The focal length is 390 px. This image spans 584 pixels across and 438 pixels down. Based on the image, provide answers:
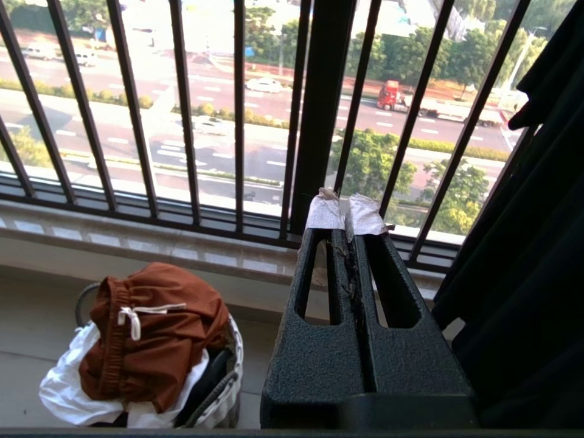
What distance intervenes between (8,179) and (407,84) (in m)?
1.187

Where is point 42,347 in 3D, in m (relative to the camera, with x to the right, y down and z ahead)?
(-0.750, 0.388, 1.221)

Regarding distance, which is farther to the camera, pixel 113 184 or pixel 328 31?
pixel 113 184

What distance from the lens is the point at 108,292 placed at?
84.4cm

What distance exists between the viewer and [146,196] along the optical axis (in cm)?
122.4

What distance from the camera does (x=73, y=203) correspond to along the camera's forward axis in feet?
3.915

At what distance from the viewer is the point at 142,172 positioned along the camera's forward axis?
106.3 centimetres

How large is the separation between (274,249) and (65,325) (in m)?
0.711

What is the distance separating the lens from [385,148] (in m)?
0.948

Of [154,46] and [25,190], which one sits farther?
[25,190]

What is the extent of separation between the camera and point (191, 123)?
0.960 metres

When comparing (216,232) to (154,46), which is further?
(216,232)

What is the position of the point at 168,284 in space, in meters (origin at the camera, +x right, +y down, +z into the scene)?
(-0.264, 0.142, 0.871)

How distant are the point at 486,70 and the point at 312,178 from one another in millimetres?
469

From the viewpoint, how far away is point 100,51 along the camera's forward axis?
0.884 metres

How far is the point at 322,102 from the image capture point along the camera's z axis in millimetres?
882

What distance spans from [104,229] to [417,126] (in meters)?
0.936

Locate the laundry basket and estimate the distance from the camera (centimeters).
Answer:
(225, 389), 82.1 centimeters
